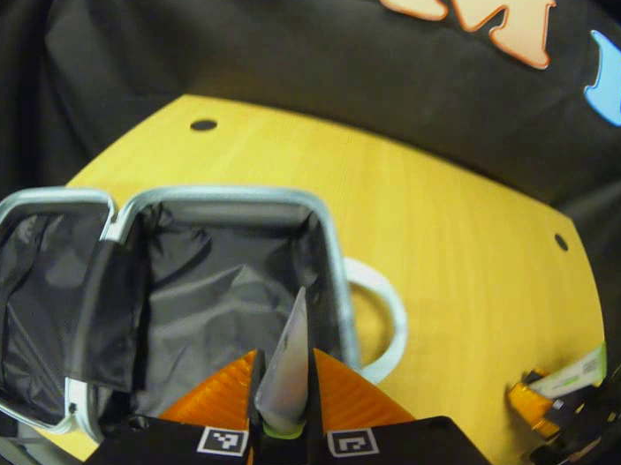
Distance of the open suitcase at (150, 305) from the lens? Relative to the camera, the open suitcase at (150, 305) sits at a depth of 255 millimeters.
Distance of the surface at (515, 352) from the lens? Relative to the camera, the surface at (515, 352) sits at a depth of 307 millimeters.
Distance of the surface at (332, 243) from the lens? Relative to the camera, the surface at (332, 243) sits at a depth of 272 millimeters.
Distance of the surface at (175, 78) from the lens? Relative to the camera, the surface at (175, 78) sits at a depth of 538 millimeters.
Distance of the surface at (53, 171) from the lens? Relative to the camera, the surface at (53, 171) sits at a depth of 572 millimeters.
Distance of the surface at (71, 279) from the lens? Relative to the camera, the surface at (71, 279) sits at a depth of 216 millimeters.
